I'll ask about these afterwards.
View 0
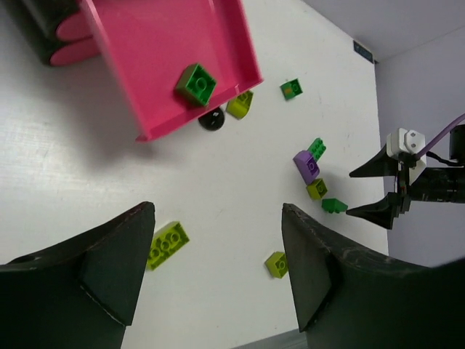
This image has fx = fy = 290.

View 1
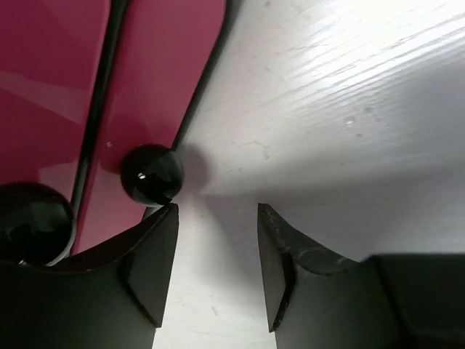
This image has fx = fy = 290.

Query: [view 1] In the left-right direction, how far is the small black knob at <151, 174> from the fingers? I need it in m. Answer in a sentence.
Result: The left-right offset of the small black knob at <151, 174> with respect to the end effector is 0.027 m left.
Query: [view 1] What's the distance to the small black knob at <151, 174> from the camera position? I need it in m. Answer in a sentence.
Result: Along the camera's viewing axis, the small black knob at <151, 174> is 0.123 m out.
